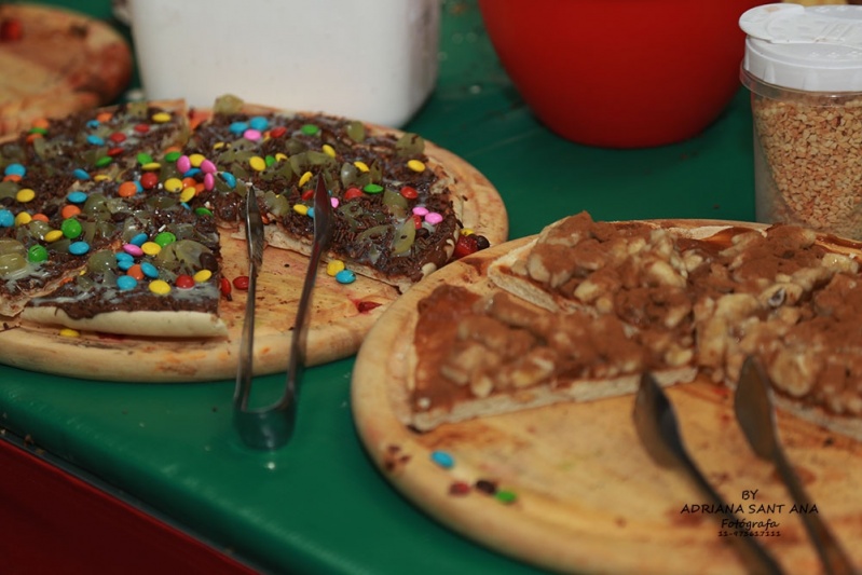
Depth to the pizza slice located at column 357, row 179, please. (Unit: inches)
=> 41.2
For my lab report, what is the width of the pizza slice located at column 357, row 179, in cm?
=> 9.7
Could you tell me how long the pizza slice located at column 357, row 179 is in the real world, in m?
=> 0.213
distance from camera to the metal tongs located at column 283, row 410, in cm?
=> 83.5
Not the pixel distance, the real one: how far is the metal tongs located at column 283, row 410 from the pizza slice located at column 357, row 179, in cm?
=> 25.6
